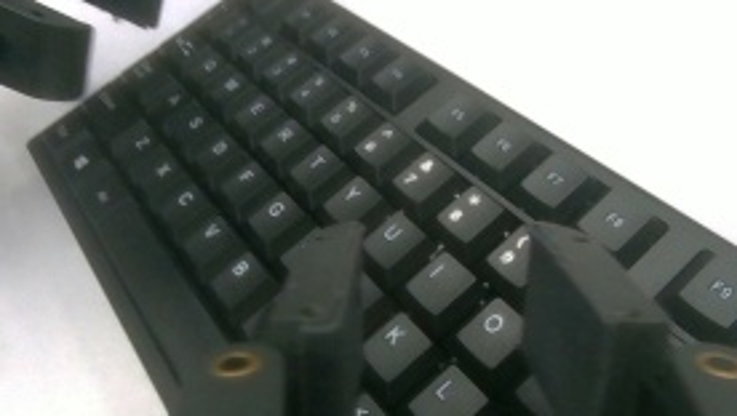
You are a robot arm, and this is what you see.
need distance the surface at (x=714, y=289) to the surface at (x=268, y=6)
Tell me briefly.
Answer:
The 3D distance between the surface at (x=714, y=289) and the surface at (x=268, y=6) comes to 19.6 centimeters.
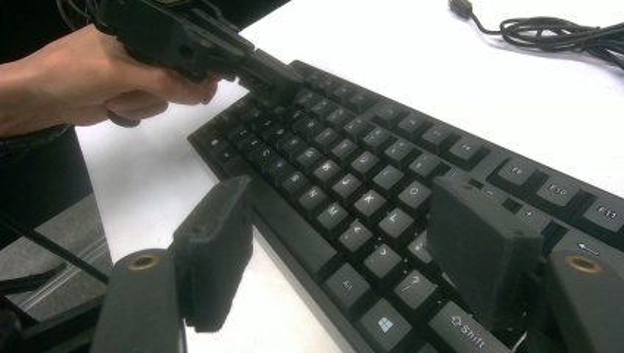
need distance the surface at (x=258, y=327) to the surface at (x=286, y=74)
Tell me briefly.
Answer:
The 3D distance between the surface at (x=258, y=327) and the surface at (x=286, y=74) comes to 15.9 centimeters.
